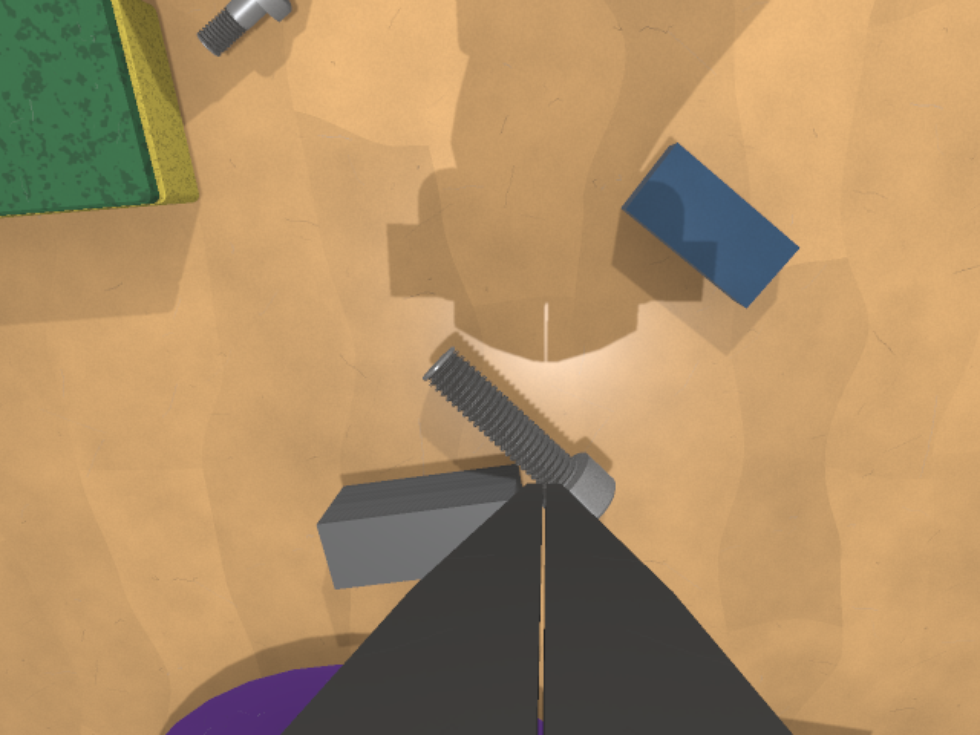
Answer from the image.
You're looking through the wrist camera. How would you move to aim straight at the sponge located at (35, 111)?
left 14.2 centimeters / up 9.4 centimeters

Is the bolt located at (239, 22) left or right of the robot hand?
left

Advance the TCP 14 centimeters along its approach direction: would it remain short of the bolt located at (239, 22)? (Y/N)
N

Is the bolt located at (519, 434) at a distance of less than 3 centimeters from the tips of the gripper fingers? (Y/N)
N

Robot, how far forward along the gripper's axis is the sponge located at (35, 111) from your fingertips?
4.8 centimeters

